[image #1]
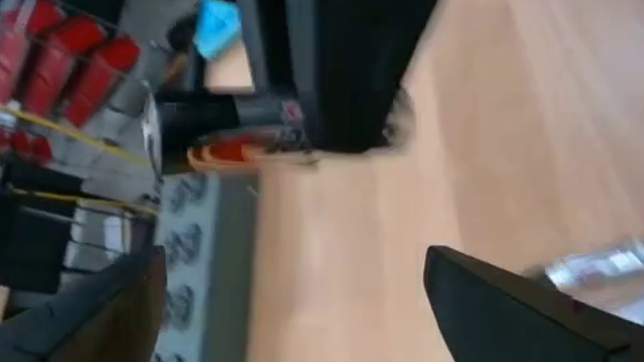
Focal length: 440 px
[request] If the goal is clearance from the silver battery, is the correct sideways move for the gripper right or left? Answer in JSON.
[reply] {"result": "left"}
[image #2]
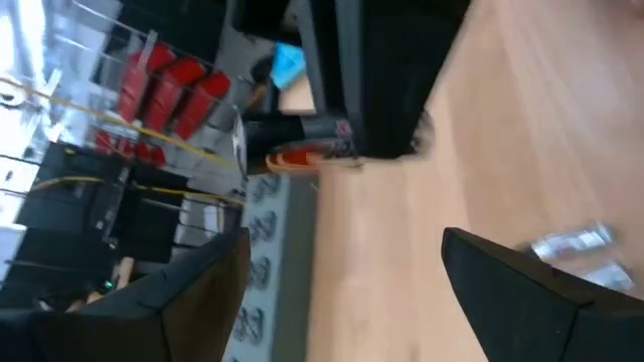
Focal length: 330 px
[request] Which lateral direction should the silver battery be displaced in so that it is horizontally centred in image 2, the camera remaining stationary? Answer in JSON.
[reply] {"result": "left"}
